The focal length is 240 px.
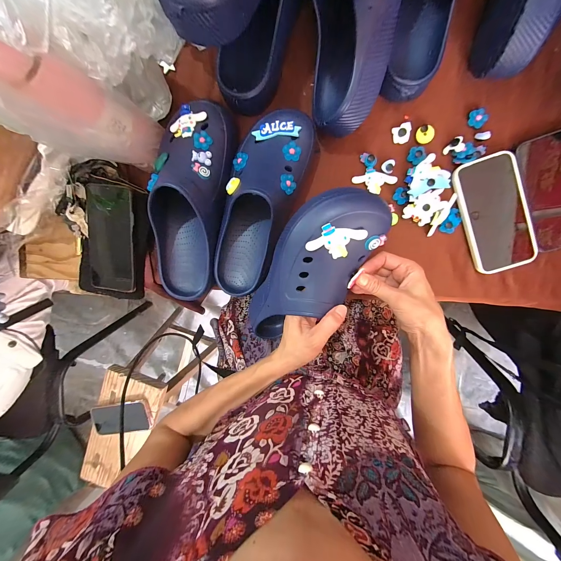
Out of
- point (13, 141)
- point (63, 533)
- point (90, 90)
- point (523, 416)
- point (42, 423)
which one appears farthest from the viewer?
point (42, 423)

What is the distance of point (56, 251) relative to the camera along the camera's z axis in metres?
0.434

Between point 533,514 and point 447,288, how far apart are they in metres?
0.734

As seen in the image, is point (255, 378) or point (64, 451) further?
point (64, 451)

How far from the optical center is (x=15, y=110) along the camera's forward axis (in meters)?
0.212

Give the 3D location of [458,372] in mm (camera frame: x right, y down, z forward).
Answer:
(807, 418, 1067)

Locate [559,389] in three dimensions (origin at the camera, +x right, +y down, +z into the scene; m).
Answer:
(0.630, 0.246, 0.532)

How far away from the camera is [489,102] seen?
346mm

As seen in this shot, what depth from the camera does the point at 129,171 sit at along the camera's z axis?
16.18 inches

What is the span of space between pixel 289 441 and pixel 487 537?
0.811 ft

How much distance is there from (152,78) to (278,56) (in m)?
0.179

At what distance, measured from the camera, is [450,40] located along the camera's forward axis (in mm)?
338

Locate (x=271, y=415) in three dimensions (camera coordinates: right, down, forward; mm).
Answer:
(-10, 146, 255)

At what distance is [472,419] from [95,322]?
6.180 ft

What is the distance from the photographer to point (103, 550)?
0.166 meters

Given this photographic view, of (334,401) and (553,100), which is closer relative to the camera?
(334,401)

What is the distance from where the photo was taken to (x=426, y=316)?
0.271 meters

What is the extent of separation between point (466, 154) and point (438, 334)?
268 millimetres

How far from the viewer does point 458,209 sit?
0.356 meters

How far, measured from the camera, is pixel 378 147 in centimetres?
36.5

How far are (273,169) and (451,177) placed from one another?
0.884 ft

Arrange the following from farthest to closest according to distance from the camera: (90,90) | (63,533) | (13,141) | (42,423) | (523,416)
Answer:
(42,423)
(523,416)
(13,141)
(90,90)
(63,533)
